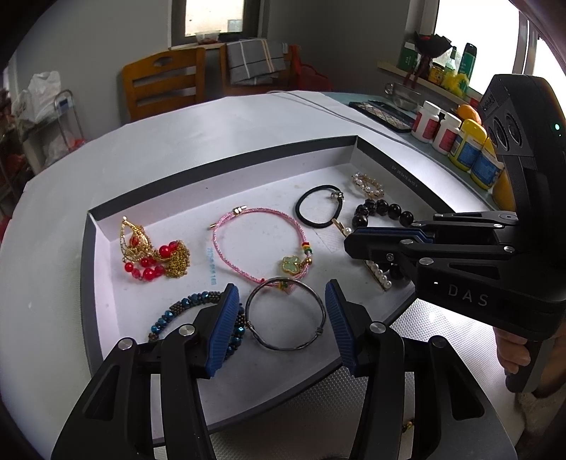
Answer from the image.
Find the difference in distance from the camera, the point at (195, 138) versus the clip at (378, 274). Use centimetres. Roughly 13.0 cm.
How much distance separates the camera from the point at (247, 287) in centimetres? Roughly 14.2 cm.
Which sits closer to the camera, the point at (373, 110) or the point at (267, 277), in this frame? The point at (267, 277).
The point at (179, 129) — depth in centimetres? Roughly 30.3 cm.
